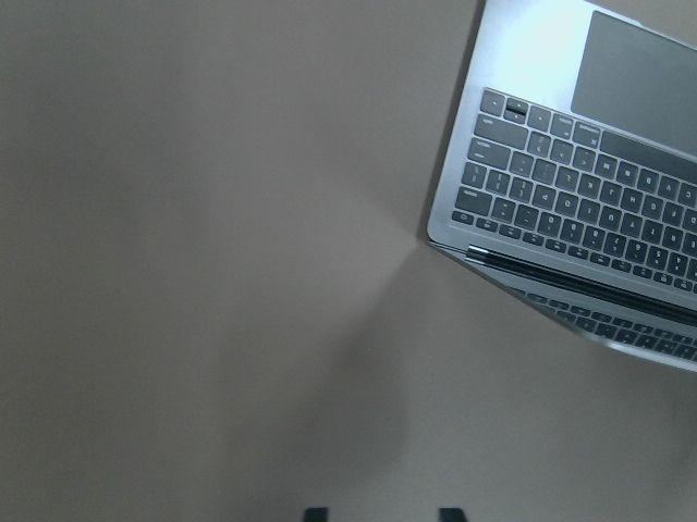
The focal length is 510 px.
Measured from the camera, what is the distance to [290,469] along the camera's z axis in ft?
1.15

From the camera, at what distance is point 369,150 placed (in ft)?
1.19

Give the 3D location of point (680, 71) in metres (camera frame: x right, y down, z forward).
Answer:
(0.265, -0.153, 0.401)

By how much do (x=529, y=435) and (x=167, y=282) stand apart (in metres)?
0.29

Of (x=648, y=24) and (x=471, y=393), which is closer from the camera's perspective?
(x=471, y=393)

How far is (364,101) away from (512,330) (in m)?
0.20

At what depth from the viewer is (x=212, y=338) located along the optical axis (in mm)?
343

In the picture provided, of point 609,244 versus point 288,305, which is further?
point 609,244

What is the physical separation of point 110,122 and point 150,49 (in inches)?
2.22

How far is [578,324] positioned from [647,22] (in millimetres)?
350

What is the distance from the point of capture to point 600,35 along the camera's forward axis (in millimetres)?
389

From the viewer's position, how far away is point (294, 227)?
0.35 metres

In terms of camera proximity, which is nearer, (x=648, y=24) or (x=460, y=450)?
(x=460, y=450)

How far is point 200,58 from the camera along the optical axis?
13.57 inches

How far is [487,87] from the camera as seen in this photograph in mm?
372

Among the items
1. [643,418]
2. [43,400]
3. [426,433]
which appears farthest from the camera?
[643,418]

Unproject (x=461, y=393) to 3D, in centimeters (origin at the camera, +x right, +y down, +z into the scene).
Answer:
(8.3, 9.6, 37.3)

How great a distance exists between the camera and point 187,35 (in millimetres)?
344

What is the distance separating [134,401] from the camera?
333 millimetres

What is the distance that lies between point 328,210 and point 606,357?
0.24 meters

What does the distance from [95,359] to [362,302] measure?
0.18 meters

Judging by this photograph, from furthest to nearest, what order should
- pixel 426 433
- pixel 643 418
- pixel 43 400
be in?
pixel 643 418 → pixel 426 433 → pixel 43 400

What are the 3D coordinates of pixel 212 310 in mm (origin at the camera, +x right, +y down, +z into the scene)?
(-92, 32, 343)
